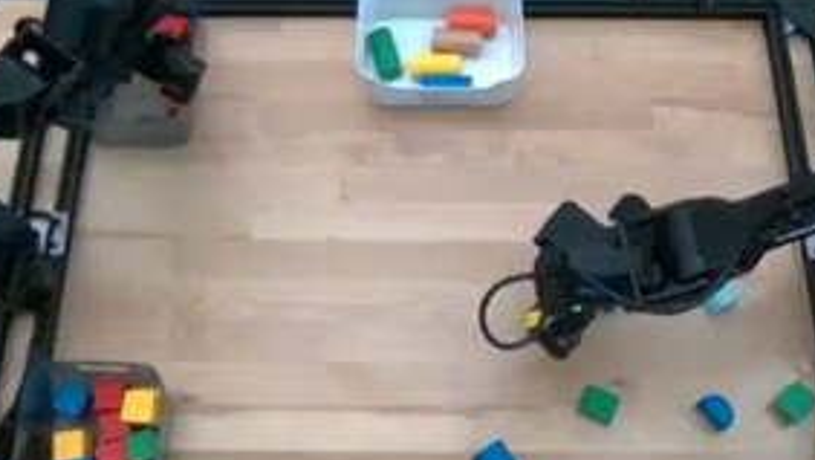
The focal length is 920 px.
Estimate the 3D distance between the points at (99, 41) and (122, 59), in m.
0.072
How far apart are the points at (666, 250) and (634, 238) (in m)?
0.033
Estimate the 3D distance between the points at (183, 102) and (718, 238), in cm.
57.4
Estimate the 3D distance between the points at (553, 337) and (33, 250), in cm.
53.1
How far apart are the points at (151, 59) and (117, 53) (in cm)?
5.8
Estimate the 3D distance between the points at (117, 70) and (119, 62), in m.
0.010
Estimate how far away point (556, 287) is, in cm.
79.5
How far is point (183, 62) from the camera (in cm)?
98.5
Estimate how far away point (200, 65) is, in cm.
98.8
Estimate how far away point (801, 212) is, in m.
0.710
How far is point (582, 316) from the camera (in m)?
0.915
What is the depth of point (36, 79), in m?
0.837
